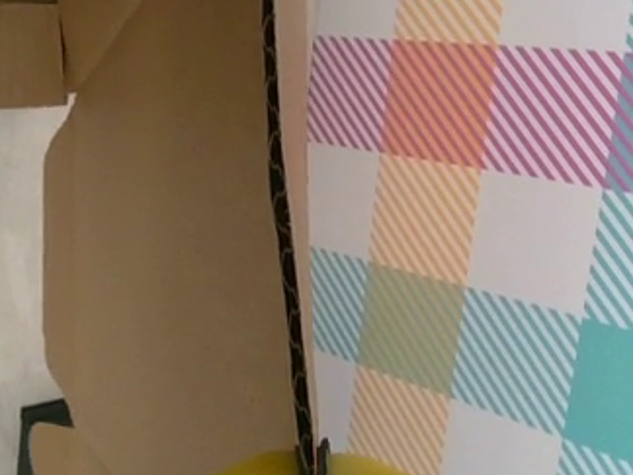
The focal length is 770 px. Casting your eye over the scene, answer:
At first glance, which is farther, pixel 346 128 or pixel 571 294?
pixel 346 128

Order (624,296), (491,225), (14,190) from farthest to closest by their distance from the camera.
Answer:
(491,225) > (624,296) > (14,190)

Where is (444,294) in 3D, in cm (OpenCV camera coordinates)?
(9.6, 4.2, 58.3)

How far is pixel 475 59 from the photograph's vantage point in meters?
0.547

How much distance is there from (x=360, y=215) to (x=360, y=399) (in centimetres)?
15.3

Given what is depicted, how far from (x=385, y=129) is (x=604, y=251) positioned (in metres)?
0.189

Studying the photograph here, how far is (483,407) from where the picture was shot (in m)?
0.573

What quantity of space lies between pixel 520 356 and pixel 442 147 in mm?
161

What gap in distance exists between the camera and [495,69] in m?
0.538

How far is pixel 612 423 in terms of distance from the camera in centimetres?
51.6

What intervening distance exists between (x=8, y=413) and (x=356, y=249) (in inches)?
11.33

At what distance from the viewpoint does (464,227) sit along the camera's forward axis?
0.566 meters

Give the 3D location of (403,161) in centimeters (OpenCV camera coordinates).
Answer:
(6.7, -5.9, 59.2)

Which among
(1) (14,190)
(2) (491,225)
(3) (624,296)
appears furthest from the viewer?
(2) (491,225)

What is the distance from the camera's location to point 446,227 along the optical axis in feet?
1.888

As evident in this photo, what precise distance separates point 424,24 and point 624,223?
8.00 inches

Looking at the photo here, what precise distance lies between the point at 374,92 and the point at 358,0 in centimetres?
7.4

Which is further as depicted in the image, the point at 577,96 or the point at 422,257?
the point at 422,257

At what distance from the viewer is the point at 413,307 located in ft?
1.973

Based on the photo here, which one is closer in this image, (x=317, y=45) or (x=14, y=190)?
(x=14, y=190)

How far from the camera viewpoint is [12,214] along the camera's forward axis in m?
0.452

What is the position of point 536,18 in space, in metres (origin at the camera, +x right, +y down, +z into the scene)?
(0.149, -0.148, 0.516)

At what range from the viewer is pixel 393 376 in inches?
24.36
